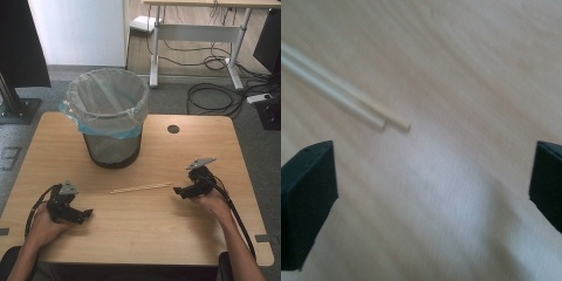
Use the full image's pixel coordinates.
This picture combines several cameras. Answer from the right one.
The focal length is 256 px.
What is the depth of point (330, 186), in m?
0.09
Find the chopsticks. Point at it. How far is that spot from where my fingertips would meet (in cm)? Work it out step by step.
Where the fingertips would meet: at (430, 155), depth ≈ 11.2 cm
Chopsticks: at (297, 65), depth ≈ 15.6 cm
Ahead = object depth − fingertip depth = 15.6 − 11.2 = 4.4 cm
Right of the fingertips ≈ -7.8 cm
Down from the fingertips ≈ -5.3 cm
Distance = √(ahead² + right² + down²) = √(4.4² + (-7.8)² + (-5.3)²) = 10.4 cm
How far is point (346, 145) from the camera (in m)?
0.13
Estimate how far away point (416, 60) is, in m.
0.15
